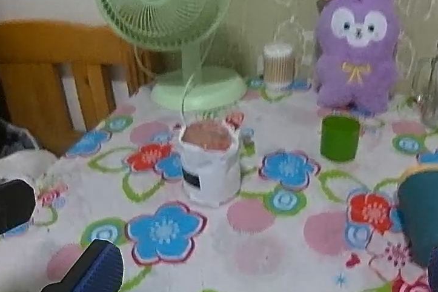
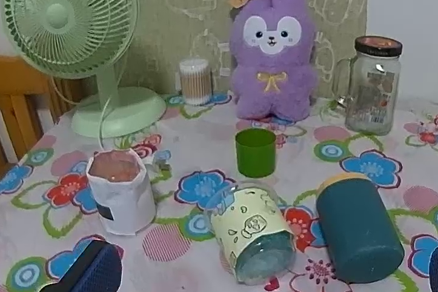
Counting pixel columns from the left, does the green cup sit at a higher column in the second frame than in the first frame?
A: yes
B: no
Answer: B
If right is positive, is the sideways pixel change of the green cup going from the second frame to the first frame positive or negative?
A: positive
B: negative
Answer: A
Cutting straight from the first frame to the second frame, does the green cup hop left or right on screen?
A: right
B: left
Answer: B
